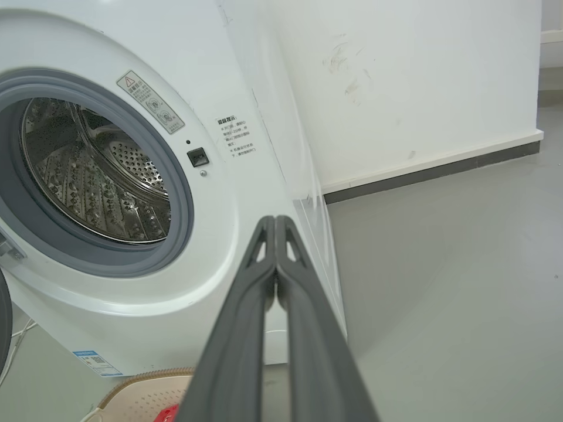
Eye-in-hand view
the surface at [247, 15] vs the surface at [542, 252] farther	the surface at [542, 252]
relative depth the surface at [363, 227] wrt the surface at [152, 349]	30.5 centimeters
further back: the surface at [506, 343] or the surface at [298, 95]	the surface at [298, 95]
the surface at [234, 211] z-depth	39.0 centimeters
